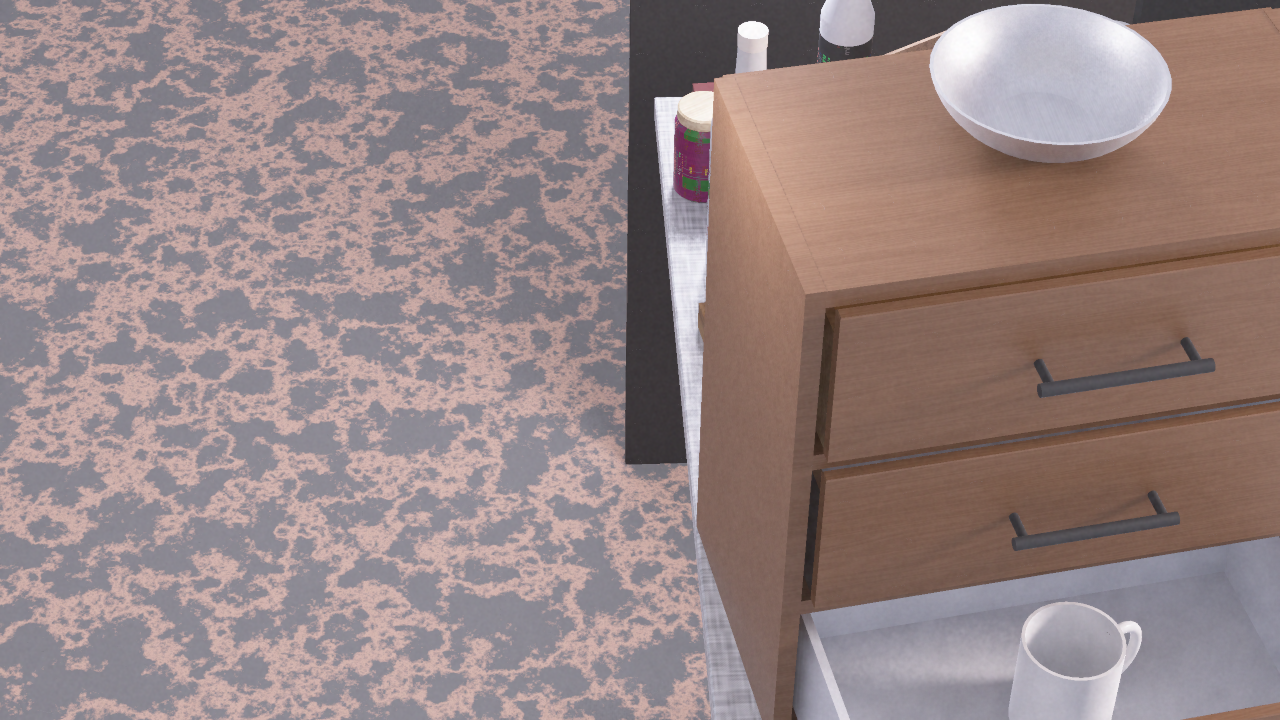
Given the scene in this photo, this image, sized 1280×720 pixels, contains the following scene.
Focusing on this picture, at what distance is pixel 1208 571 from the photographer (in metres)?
2.26

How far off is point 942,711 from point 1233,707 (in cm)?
25.5

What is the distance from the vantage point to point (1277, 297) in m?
1.88

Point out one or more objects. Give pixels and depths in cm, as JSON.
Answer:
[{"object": "mug", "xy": [1070, 653], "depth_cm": 214.1}]

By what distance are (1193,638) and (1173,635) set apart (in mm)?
18

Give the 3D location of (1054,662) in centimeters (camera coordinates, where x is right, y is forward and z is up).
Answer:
(36.3, 215.2, -26.5)

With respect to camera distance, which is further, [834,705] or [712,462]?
[712,462]

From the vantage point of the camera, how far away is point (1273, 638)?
2.18 meters

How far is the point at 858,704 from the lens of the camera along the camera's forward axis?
214.4 centimetres

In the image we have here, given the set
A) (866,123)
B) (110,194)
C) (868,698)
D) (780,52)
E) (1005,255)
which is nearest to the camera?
(1005,255)

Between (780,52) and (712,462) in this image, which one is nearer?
(712,462)

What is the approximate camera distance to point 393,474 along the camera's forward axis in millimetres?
3684

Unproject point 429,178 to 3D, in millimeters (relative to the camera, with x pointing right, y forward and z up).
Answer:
(-361, 4216, 311)

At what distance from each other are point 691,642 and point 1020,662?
1396mm

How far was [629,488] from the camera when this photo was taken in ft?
12.04

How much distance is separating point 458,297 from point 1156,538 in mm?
2090

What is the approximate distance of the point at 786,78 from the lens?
78.01 inches

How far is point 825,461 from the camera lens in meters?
1.91
